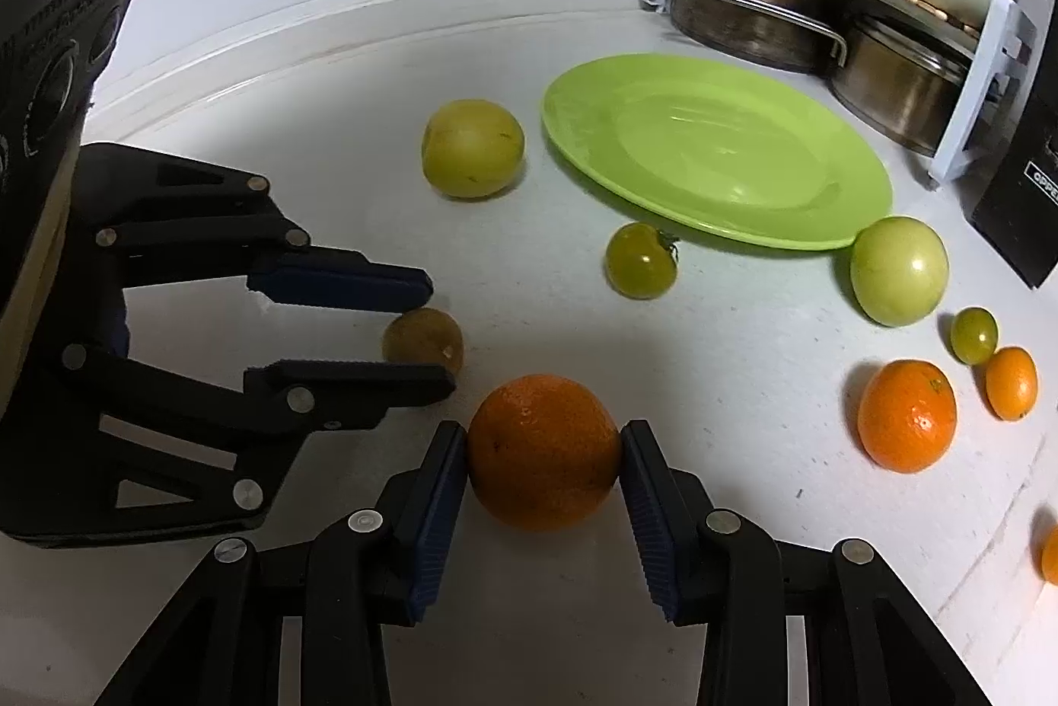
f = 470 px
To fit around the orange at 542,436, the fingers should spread 3.6 cm.
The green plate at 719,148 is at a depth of 25.6 cm.
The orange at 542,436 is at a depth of 10.2 cm.
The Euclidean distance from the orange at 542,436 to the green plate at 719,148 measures 22.3 cm.
